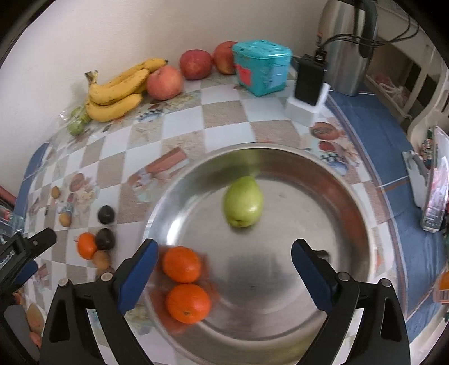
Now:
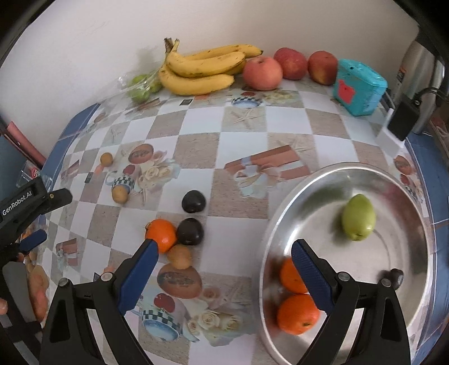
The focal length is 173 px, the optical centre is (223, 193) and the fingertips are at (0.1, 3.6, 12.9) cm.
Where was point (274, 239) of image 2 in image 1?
[150, 236]
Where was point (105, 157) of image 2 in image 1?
[54, 191]
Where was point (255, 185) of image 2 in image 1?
[147, 191]
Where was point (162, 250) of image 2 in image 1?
[87, 257]
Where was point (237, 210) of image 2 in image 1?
[135, 215]
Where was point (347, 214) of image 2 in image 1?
[226, 200]
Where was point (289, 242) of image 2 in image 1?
[173, 237]
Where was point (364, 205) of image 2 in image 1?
[239, 187]
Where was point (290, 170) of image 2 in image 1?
[177, 170]
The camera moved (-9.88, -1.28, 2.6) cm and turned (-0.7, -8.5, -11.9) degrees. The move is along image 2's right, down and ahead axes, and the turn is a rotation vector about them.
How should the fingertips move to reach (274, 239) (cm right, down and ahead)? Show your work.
Same point in image 1: (150, 236)
Lens distortion: too large to triangulate
Estimated depth ≈ 13.9 cm
Right of the camera ≈ 4.3 cm
Down from the camera ≈ 3.9 cm
Offset = (right, down, depth) - fingertips = (4.3, 3.9, 13.9) - (0.1, 3.6, 12.9) = (4.2, 0.3, 1.0) cm
Between the fingers? maybe
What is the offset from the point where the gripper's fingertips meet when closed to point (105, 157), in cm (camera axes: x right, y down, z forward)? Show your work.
Same point in image 1: (54, 191)
Lens distortion: too large to triangulate
Estimated depth ≈ 24.5 cm
Right of the camera ≈ -20.5 cm
Down from the camera ≈ -6.1 cm
Offset = (right, down, depth) - fingertips = (-20.5, -6.1, 24.5) - (0.1, 3.6, 12.9) = (-20.6, -9.7, 11.6) cm
Between the fingers? no
